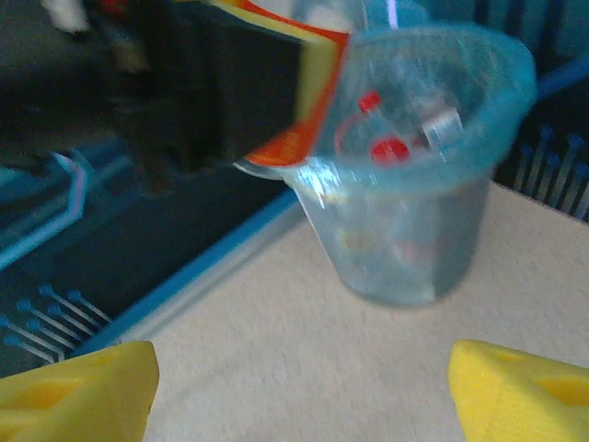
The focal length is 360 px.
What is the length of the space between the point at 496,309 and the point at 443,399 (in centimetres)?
13.9

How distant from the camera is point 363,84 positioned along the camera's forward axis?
467 millimetres

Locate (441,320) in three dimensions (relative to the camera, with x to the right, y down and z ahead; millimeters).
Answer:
(195, 129, 482)

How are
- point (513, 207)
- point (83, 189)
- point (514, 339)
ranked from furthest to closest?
1. point (513, 207)
2. point (83, 189)
3. point (514, 339)

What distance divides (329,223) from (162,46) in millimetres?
311

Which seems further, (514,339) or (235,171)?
(235,171)

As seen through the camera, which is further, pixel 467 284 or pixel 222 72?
pixel 467 284

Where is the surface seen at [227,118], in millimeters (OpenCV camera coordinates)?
(-25, -40, 135)

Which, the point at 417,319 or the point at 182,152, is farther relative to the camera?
the point at 417,319

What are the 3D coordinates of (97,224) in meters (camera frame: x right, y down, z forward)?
(-0.308, -0.001, 0.554)

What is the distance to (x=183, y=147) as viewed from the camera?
13.5 cm

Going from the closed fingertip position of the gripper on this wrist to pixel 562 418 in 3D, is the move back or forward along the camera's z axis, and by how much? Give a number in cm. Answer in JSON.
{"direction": "back", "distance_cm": 3.7}

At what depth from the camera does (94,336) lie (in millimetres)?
649

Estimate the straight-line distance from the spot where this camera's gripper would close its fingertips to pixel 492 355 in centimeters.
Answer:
4.5

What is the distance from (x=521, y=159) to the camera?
53.7cm

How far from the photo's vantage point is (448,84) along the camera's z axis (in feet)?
1.323

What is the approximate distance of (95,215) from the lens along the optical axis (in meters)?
0.545

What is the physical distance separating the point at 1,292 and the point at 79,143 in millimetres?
533

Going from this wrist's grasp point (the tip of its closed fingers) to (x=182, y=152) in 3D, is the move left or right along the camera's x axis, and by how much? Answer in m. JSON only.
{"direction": "left", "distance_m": 0.044}

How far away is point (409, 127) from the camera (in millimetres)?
438

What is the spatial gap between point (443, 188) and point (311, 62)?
20.5 cm

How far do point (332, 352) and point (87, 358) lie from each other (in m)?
0.452

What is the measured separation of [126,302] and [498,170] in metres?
0.687

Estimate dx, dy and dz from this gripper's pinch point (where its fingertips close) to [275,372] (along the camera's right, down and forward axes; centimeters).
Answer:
(-3.0, 17.1, 40.7)

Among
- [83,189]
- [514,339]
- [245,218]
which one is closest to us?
[514,339]

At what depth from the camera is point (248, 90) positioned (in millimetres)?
131

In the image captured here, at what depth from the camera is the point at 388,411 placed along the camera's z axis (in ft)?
1.408
